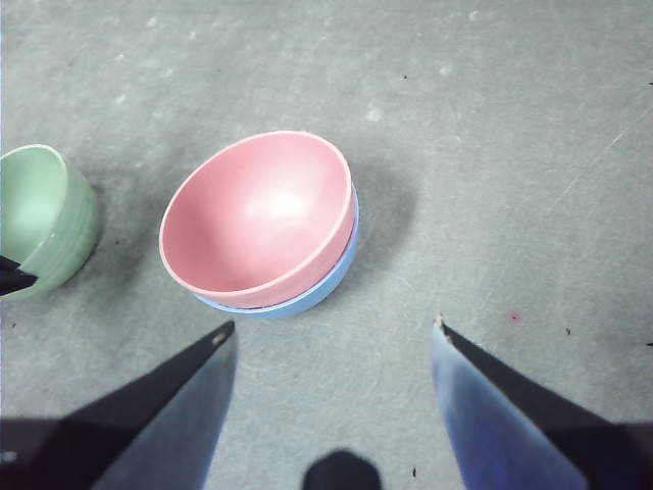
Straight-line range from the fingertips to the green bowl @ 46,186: 43.9 cm.
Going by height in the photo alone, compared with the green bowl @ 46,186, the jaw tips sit lower.
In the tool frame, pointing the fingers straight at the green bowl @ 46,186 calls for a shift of 28.4 cm to the left and 4.0 cm down.
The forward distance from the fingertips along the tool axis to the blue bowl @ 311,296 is 16.7 cm.
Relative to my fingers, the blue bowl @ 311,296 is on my left.
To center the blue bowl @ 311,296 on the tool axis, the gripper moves 1.5 cm to the left and 7.6 cm down.
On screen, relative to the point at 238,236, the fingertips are lower.
